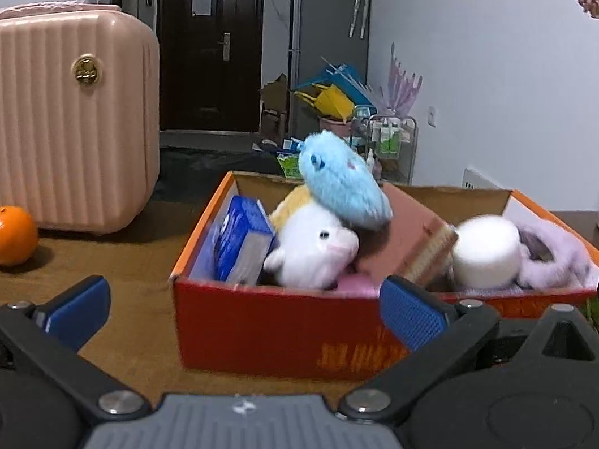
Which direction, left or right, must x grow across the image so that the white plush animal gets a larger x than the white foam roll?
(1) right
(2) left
2
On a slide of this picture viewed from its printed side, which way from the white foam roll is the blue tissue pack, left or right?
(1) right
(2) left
2
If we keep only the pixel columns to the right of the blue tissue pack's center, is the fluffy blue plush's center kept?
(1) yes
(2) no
1
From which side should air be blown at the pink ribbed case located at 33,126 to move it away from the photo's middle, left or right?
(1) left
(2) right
2
